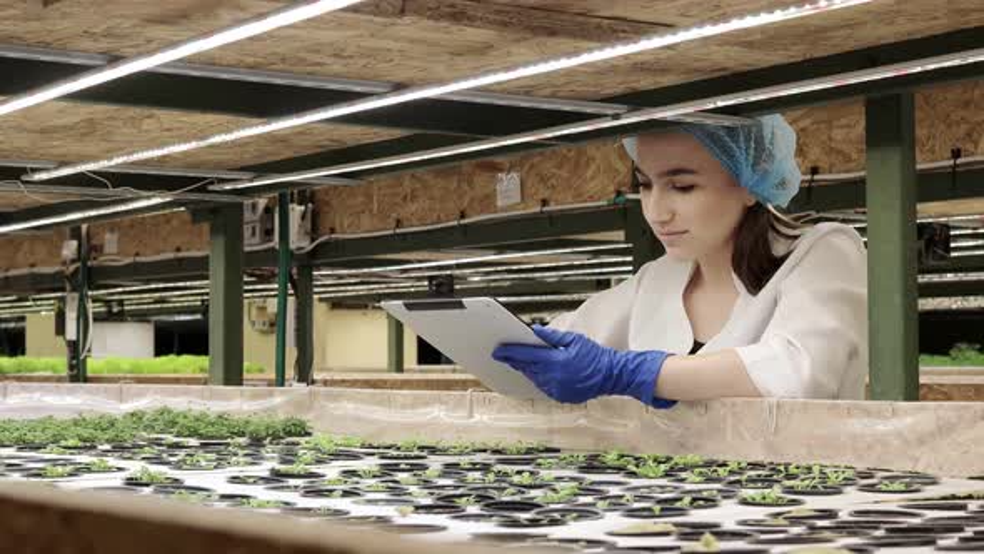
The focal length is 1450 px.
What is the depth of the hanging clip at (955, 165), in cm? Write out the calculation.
Endpoints: (954, 147), (954, 190)
Real size ~ 20.3 cm
Size in the image = 190 - 147 = 43 px
Distance from the camera = focal length * real size / size in the image = 1450 * 20.3 / 43 = 684.5 cm
